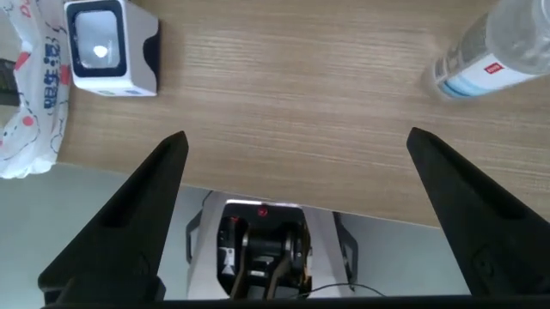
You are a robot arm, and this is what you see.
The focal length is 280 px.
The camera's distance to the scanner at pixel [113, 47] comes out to 34.8 centimetres.
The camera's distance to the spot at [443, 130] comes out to 30.8 centimetres.
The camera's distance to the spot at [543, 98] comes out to 28.4 centimetres.
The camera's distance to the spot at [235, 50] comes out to 37.0 centimetres.
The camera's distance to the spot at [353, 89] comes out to 33.2 centimetres.
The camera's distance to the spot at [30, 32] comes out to 36.2 centimetres.
